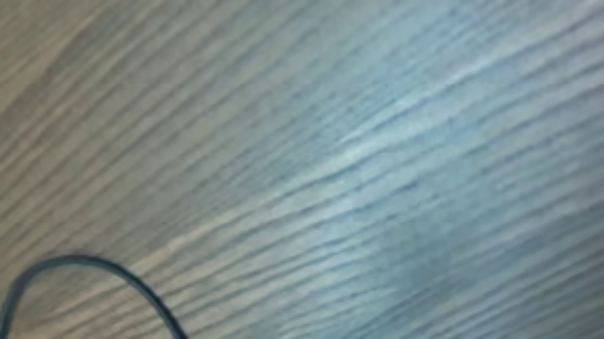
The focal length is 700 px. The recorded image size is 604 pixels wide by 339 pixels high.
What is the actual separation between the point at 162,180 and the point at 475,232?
14.3cm

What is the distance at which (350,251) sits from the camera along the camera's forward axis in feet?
1.031

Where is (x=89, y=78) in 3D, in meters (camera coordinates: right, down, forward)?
(-0.109, -0.047, 0.350)

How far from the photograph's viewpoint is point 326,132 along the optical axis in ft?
1.043

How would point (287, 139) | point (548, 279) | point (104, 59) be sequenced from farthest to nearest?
point (104, 59) → point (287, 139) → point (548, 279)

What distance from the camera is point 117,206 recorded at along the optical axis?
34.4 centimetres

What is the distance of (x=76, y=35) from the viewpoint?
35.2 centimetres

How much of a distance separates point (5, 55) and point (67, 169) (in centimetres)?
7.5

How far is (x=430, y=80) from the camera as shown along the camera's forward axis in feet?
1.009

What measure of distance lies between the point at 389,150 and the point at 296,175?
42 millimetres

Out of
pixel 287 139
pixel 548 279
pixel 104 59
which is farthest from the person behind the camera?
pixel 104 59

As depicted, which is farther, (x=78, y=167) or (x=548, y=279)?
(x=78, y=167)

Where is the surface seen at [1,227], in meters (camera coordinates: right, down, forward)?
(-0.165, 0.032, 0.363)

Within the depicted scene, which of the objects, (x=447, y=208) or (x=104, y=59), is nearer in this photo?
(x=447, y=208)

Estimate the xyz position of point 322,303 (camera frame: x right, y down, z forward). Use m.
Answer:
(0.008, 0.060, 0.317)

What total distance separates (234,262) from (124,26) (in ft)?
0.426

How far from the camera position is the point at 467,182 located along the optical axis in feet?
0.995

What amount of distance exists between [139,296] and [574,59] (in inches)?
8.55

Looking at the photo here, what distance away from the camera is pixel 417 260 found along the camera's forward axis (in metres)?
0.307

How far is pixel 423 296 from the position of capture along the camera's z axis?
0.306 metres

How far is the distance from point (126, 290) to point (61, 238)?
46 mm

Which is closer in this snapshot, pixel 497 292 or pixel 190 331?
pixel 497 292

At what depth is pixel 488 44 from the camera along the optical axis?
11.91 inches
